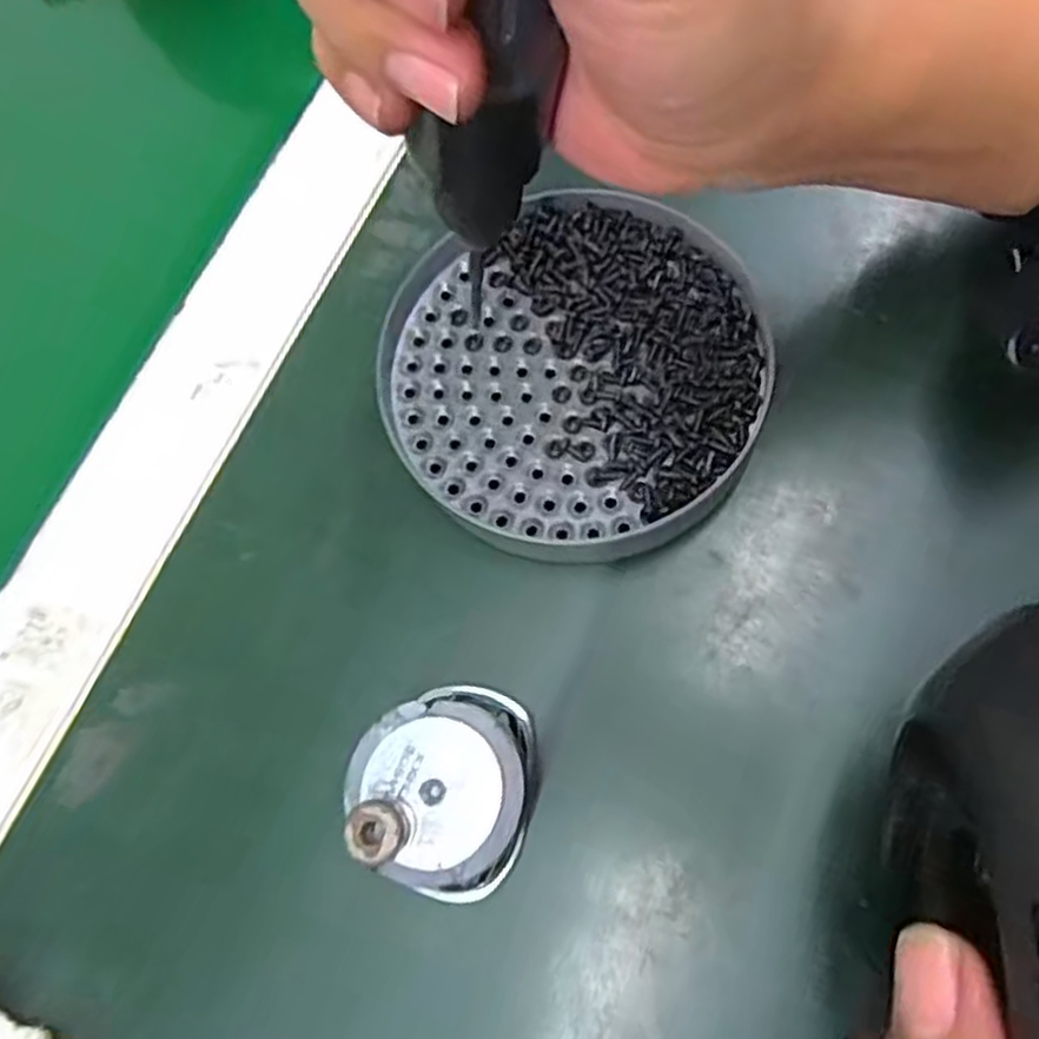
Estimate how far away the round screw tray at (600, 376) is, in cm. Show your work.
Opposite edges: (375, 371), (776, 371)
Actual span ≈ 12.2 cm
Span in the image = 776 − 375 = 401 px
Focal length ≈ 830 px
Depth = focal length × actual span ÷ span in the image = 830 × 12.2 ÷ 401 = 25.3 cm
